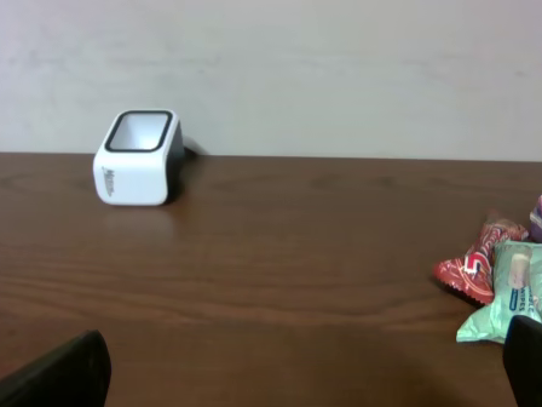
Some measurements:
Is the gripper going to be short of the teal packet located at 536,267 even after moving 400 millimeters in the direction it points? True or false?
False.

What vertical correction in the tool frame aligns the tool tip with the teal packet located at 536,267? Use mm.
Down 100 millimeters.

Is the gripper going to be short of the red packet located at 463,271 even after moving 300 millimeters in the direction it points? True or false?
False.

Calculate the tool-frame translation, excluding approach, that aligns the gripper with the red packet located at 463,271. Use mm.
Right 136 millimeters, down 104 millimeters.

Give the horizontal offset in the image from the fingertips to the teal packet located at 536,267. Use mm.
Right 195 millimeters.

